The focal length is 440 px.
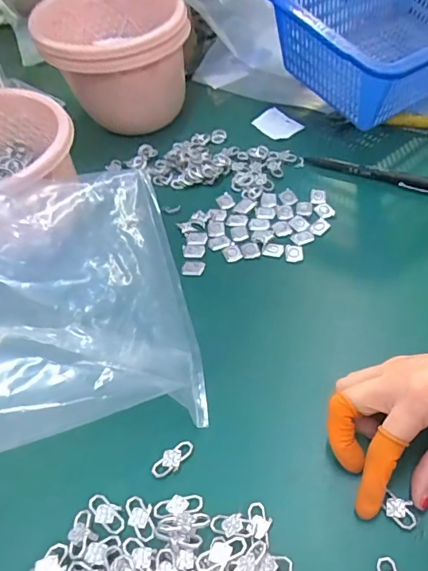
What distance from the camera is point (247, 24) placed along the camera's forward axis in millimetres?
627

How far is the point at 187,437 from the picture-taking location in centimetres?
30.7

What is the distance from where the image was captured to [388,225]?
42.9 centimetres

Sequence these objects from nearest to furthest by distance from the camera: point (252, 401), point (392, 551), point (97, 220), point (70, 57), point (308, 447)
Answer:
point (392, 551)
point (308, 447)
point (252, 401)
point (97, 220)
point (70, 57)

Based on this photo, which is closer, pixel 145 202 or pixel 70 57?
pixel 145 202

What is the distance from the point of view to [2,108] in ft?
1.628

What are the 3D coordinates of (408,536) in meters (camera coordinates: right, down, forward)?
(0.122, 0.158, 0.230)

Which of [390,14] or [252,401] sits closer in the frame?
[252,401]

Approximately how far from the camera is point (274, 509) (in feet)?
0.859

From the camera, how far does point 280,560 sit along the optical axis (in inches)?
9.15

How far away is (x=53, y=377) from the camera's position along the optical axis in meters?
0.274

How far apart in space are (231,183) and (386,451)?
0.339 meters

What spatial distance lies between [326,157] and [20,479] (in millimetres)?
420

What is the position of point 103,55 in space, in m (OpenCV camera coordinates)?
(-0.091, -0.200, 0.511)

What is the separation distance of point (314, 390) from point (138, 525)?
15.6cm

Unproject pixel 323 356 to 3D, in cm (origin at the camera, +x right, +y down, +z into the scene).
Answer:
(9.1, 6.0, 34.5)

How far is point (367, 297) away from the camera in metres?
0.377

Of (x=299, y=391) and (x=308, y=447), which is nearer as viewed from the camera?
(x=308, y=447)

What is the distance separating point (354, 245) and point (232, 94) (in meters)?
0.300

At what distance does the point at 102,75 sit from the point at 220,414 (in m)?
0.367

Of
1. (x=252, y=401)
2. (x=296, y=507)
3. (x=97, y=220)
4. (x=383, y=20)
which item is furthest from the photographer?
(x=383, y=20)

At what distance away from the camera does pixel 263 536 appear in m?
0.245

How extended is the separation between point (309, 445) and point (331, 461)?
0.020 m
